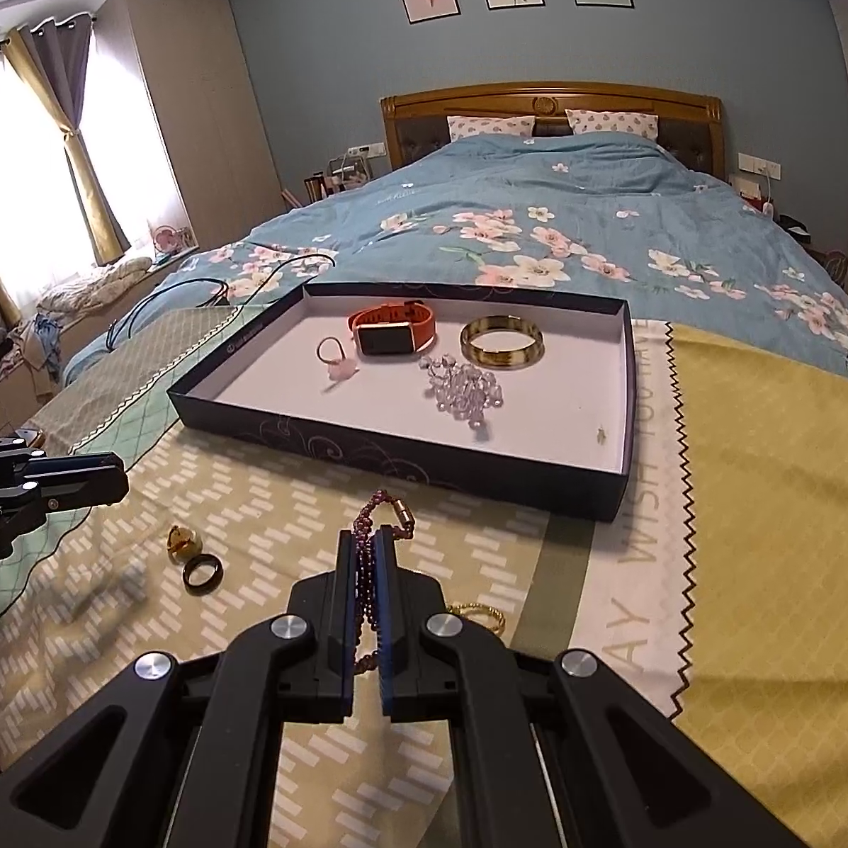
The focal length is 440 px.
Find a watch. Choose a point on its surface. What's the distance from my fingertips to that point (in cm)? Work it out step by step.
Where the fingertips would meet: pixel (364, 556), depth: about 12.9 cm
Watch: pixel (392, 327), depth: about 31.2 cm
Ahead = object depth - fingertip depth = 31.2 - 12.9 = 18.3 cm
Right of the fingertips: about 2.2 cm
Down from the fingertips: about -11.6 cm
Total distance = sqrt(ahead^2 + right^2 + down^2) = sqrt(18.3^2 + 2.2^2 + (-11.6)^2) = 21.8 cm
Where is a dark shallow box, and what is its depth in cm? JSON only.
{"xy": [557, 448], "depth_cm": 22.1}
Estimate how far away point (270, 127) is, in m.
2.38
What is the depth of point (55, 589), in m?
0.21
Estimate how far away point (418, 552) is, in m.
0.19
